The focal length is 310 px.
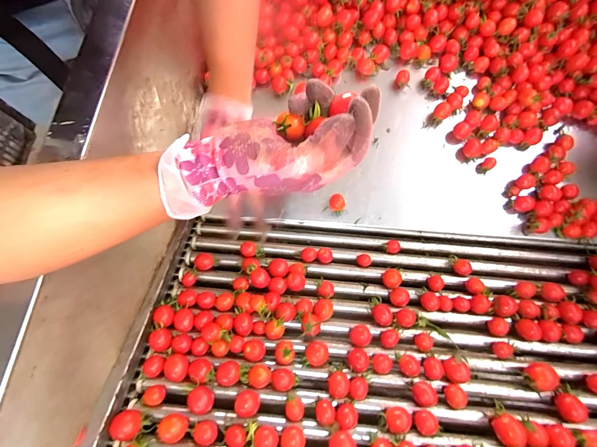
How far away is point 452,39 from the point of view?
1.832 feet

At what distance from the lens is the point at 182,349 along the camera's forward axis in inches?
15.56

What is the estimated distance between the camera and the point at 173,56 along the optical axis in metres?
0.44

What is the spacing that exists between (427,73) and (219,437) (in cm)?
64.3

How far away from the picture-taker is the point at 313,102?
0.813 ft

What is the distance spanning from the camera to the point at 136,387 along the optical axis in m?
0.38

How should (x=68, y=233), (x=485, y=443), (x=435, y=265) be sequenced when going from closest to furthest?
(x=68, y=233) → (x=485, y=443) → (x=435, y=265)

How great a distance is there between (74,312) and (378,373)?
0.35 m

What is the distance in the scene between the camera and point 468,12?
0.54 m

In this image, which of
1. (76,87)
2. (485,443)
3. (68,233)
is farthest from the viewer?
(485,443)

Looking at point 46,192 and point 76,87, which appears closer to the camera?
point 46,192

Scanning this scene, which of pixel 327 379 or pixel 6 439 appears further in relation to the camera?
pixel 327 379

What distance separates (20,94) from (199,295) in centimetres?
42.1

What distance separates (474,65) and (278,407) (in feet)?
2.14

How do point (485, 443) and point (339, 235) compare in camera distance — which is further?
point (339, 235)

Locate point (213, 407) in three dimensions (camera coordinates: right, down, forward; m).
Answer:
(-0.103, 0.221, 0.367)

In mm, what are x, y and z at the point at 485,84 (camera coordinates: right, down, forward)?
(339, -252, 555)

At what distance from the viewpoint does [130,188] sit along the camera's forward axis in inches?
9.05

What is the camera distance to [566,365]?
41.2 centimetres

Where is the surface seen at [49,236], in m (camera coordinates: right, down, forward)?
(-0.171, 0.009, 0.209)

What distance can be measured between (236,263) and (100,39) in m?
0.33

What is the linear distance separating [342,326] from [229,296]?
0.557ft

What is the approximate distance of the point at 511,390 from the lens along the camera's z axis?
15.28 inches
